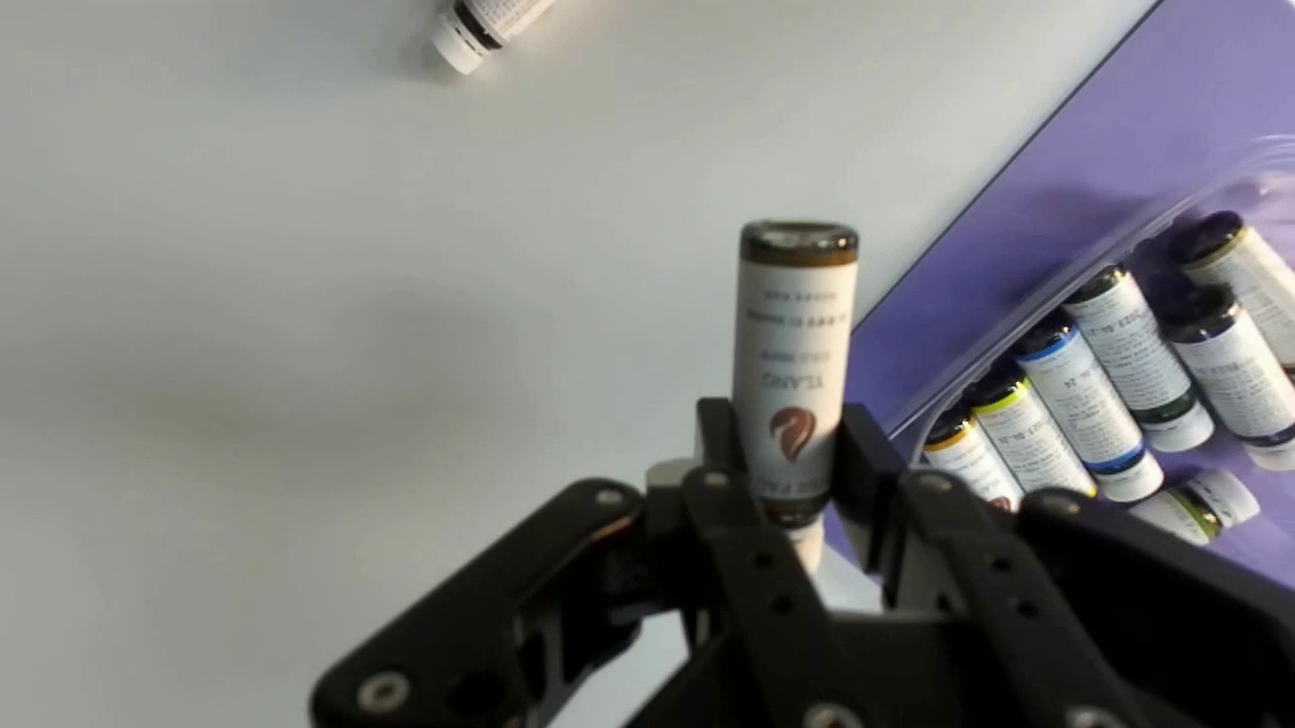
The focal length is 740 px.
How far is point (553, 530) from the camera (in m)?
0.111
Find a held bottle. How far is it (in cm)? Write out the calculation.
Location: (793, 343)
Edge pixels: (733, 387), (844, 395)
Size in the image = sqrt((844 - 733)**2 + (395 - 387)**2) = 111 px
Physical size ~ 2.3 cm
Distance = focal length * physical size / size in the image = 740 * 2.3 / 111 = 15.3 cm
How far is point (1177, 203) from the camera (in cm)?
27.7
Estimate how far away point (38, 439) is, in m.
0.375
